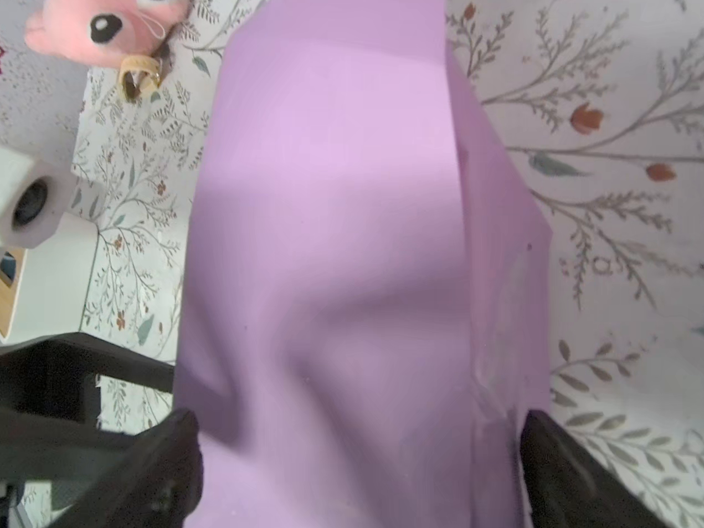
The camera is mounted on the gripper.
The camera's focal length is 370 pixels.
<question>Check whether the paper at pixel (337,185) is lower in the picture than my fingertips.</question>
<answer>No.</answer>
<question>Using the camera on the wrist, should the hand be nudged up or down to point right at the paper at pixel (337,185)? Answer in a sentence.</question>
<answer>Nudge it up.</answer>
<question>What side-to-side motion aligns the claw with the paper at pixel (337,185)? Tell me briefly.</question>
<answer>5 millimetres to the left or so.</answer>
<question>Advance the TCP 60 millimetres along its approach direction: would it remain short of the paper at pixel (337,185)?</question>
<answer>no</answer>
